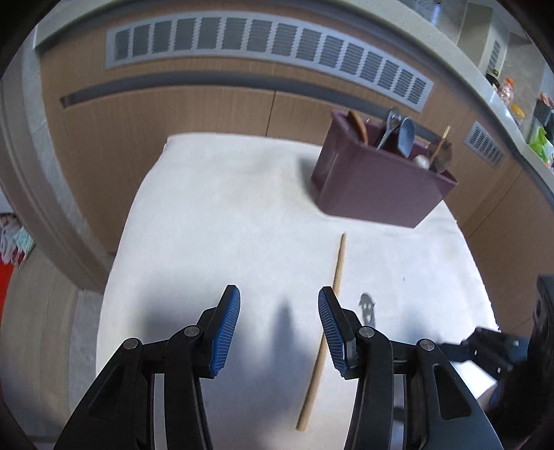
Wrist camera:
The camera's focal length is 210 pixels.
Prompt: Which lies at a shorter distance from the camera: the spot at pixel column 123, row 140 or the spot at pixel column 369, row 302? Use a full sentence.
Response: When the spot at pixel column 123, row 140 and the spot at pixel column 369, row 302 are compared by distance to the camera, the closer is the spot at pixel column 369, row 302.

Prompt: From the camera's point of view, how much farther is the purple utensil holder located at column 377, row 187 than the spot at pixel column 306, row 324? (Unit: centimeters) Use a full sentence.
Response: In this image, the purple utensil holder located at column 377, row 187 is behind the spot at pixel column 306, row 324 by roughly 4.9 centimeters.

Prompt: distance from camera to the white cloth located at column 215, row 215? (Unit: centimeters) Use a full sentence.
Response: The camera is separated from the white cloth located at column 215, row 215 by 22.0 centimeters.

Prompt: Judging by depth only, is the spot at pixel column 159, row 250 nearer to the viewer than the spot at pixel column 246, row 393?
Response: no

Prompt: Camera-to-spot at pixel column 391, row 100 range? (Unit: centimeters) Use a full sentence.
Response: From the look of it, the spot at pixel column 391, row 100 is 29.7 centimeters from the camera.

